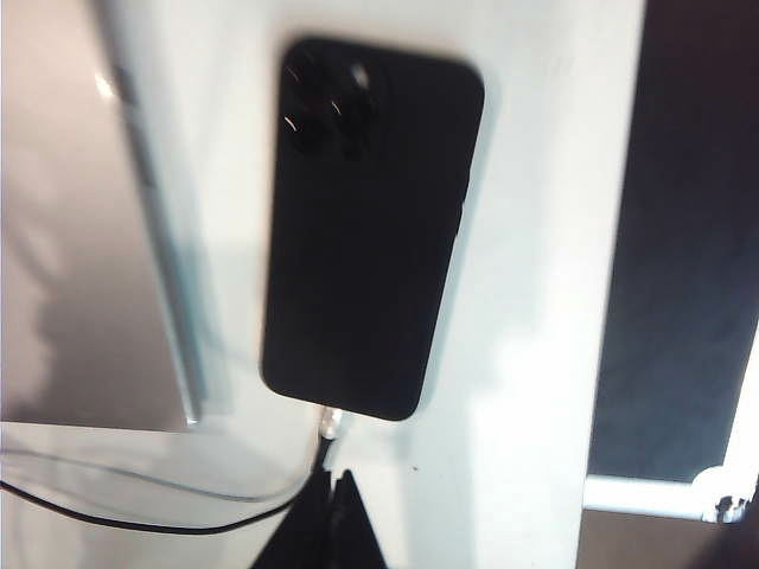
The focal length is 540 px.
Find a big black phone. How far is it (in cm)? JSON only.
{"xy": [377, 127], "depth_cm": 20.8}
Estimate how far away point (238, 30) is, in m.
0.21
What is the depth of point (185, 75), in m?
0.22
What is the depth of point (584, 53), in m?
0.19
